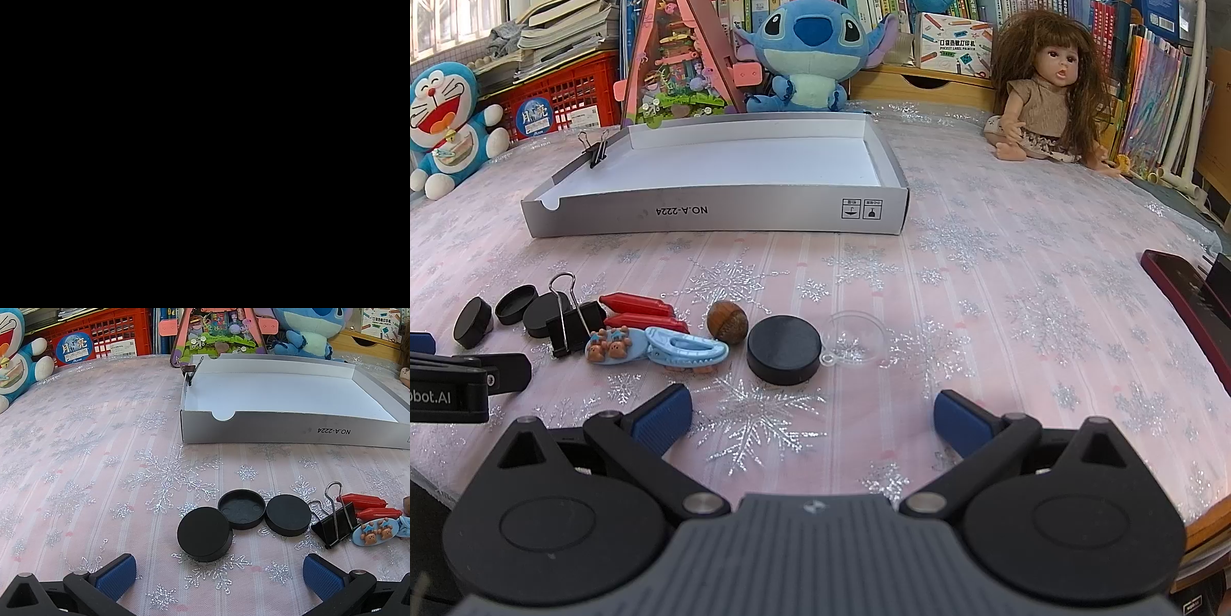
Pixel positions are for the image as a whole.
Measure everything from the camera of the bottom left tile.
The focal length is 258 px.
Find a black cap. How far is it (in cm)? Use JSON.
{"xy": [242, 509], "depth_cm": 18.2}
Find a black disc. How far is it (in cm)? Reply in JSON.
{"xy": [288, 515], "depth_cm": 17.3}
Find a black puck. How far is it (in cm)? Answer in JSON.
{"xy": [205, 535], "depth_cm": 15.3}
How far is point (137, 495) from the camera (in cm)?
19.5
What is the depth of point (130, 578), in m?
0.135
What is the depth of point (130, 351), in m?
0.482
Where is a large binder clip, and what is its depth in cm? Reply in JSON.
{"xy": [336, 521], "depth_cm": 16.1}
